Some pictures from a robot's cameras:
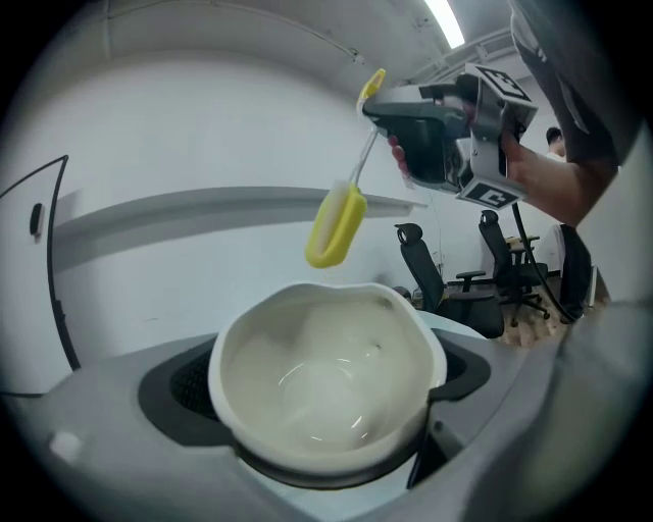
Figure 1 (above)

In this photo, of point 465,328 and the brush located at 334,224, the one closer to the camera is the brush located at 334,224.
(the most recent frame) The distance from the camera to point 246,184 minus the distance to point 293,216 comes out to -0.330 m.
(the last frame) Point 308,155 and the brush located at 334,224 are 1.152 m apart.
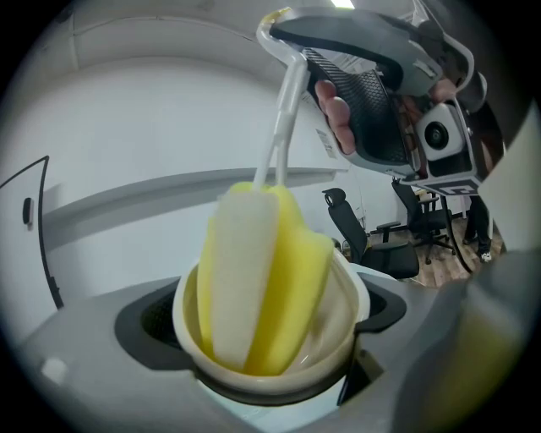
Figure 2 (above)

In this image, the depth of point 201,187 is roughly 0.906 m.
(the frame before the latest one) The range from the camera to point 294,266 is 1.008 m.
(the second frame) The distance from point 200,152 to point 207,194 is 0.313 m.
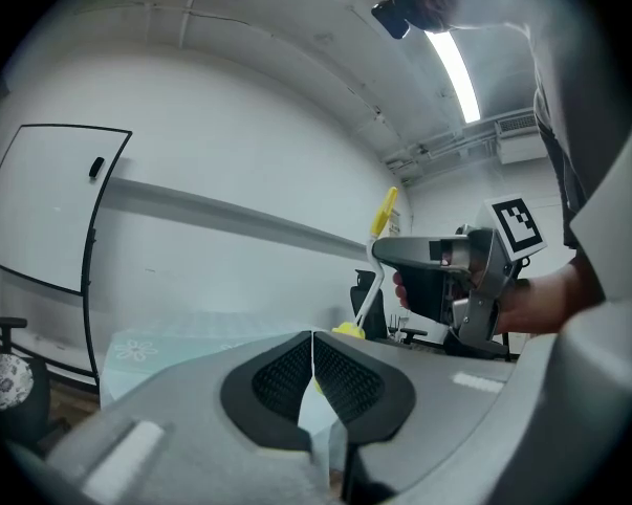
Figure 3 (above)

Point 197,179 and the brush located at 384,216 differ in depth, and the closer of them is the brush located at 384,216.
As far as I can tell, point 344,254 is 1.953 m from the camera.
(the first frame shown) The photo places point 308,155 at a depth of 1.032 m.
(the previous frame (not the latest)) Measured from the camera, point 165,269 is 0.635 m away.
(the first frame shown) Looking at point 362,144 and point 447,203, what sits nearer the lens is point 362,144.
